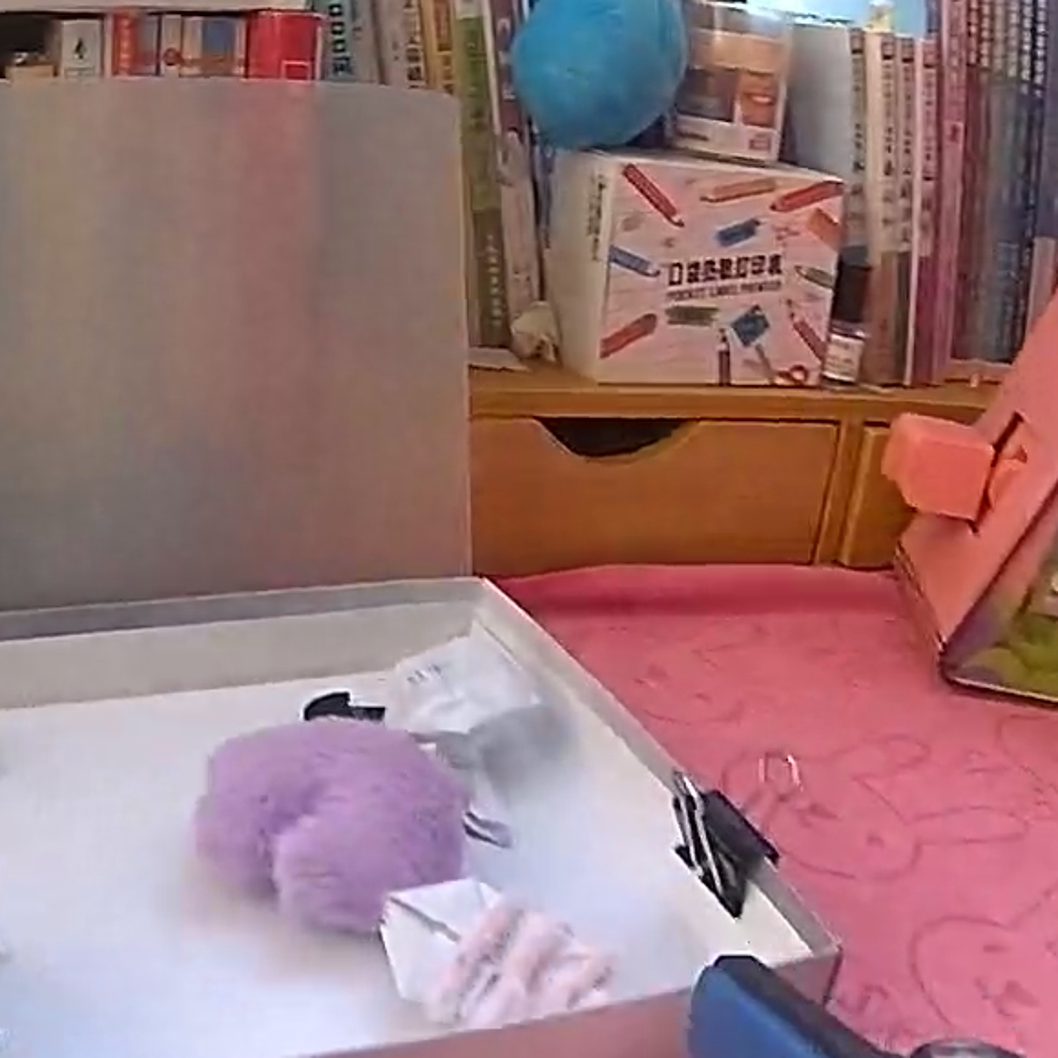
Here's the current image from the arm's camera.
1. With the camera looking straight north, which compass direction, west or east, leads from the purple pompom at x=329, y=799 toward the black binder clip at x=721, y=836?
east
2. Would the claim 'the purple pompom at x=329, y=799 sits to the left of the black binder clip at x=721, y=836 from the camera's view' be a mistake?
no
